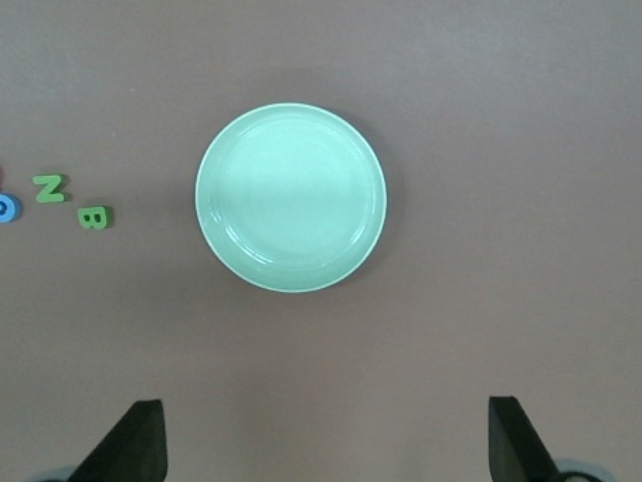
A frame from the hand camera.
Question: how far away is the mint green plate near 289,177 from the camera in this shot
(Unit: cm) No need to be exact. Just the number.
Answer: 58

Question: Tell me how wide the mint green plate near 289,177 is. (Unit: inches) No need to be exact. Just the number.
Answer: 8

